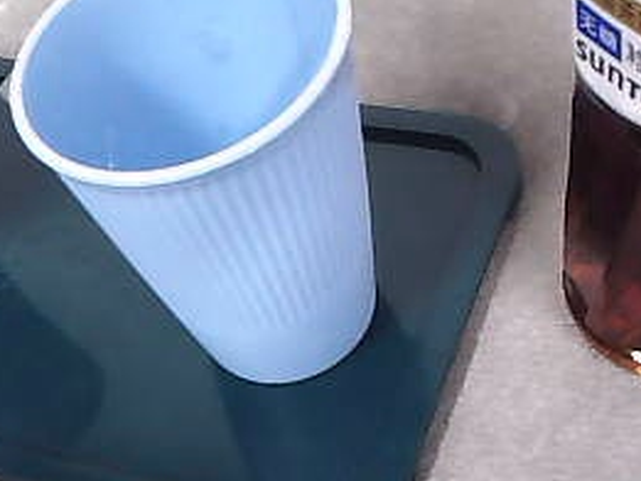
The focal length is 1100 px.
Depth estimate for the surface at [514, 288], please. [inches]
Close to 13.3 in.

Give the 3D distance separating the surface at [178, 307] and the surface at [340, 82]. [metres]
approx 0.079 m

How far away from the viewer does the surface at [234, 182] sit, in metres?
The depth is 0.248 m.

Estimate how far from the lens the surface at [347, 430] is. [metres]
Around 0.314 m.

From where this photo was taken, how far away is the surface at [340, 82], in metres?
The camera is 0.259 m from the surface at [340, 82].

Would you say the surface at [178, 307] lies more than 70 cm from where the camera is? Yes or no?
no

